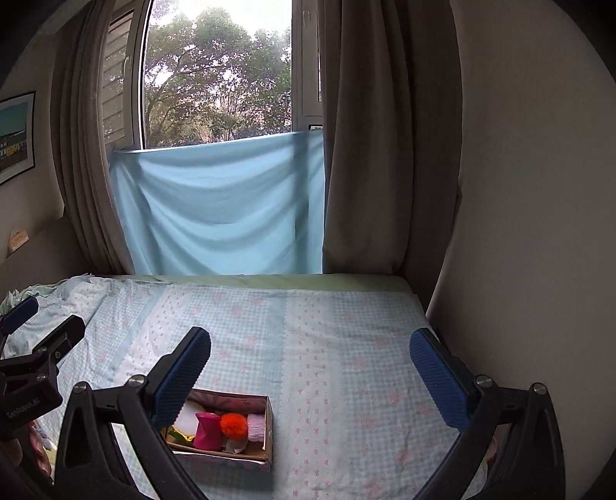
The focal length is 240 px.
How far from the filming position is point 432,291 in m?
1.054

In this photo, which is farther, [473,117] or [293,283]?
[293,283]

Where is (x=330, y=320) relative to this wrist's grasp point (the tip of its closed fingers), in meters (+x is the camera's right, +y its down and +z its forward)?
(0.078, 0.167, 0.707)

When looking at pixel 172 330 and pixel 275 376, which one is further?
pixel 172 330

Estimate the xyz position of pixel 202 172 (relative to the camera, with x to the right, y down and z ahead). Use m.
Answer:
(-0.532, -0.459, 1.040)

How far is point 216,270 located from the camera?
4.360ft

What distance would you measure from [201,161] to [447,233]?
1200 millimetres

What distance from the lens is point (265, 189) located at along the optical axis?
1.098 m

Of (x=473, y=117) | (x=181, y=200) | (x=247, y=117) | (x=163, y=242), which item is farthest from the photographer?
(x=163, y=242)

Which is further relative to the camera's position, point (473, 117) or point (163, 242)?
point (163, 242)

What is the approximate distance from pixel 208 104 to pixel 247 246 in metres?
0.793

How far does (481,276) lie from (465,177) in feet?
1.287

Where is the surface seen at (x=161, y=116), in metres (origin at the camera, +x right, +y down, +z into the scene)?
(-0.780, -0.782, 0.892)

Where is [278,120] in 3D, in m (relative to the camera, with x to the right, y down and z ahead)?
(-0.139, -0.673, 0.955)

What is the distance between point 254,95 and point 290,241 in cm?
78.4

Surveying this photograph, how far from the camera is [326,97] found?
2.332 ft

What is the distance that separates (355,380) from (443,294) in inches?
24.77

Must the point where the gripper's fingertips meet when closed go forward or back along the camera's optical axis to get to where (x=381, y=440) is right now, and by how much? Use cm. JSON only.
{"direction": "forward", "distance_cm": 32.5}

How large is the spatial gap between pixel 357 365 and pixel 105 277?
57.80 inches

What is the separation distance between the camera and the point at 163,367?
0.253 feet

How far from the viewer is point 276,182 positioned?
3.546ft

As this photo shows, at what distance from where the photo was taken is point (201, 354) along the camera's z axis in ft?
0.336

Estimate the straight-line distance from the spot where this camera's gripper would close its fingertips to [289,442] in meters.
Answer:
0.541

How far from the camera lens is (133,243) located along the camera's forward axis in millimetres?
1200

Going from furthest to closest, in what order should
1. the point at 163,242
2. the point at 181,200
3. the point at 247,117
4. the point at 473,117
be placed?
the point at 163,242 → the point at 181,200 → the point at 247,117 → the point at 473,117

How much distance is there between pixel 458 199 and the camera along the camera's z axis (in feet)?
2.658

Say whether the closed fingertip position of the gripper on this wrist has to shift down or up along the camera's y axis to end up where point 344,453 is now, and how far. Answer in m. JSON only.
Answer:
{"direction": "down", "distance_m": 0.430}
